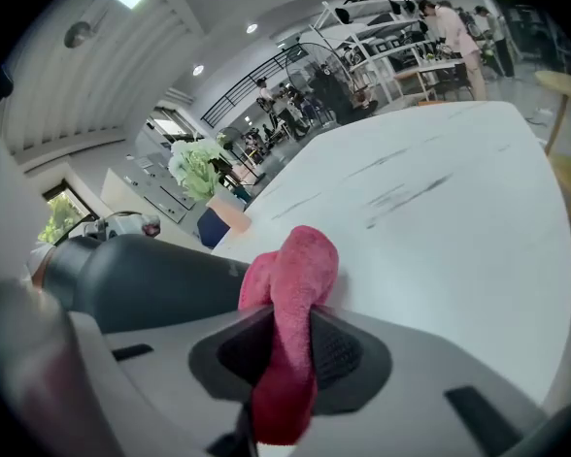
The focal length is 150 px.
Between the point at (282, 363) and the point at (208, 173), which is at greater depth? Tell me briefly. The point at (208, 173), it's more distant.
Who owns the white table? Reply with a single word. Unknown
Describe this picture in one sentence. A gripper holds a pinkish-red cloth beside a white table with dark streaks, in a large bright room with people and equipment in the background.
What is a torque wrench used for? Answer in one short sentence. It tightens nuts and bolts to a set torque.
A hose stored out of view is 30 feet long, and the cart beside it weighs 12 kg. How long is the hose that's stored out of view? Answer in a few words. 30 feet
